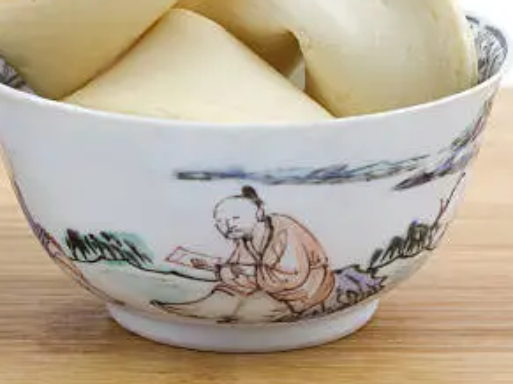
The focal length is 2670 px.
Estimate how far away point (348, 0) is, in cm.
56.5
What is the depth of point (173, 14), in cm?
57.1
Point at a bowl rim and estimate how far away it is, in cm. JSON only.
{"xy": [237, 127], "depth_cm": 53.9}
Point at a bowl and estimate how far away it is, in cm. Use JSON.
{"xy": [238, 206], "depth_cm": 54.6}
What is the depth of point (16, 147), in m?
0.570
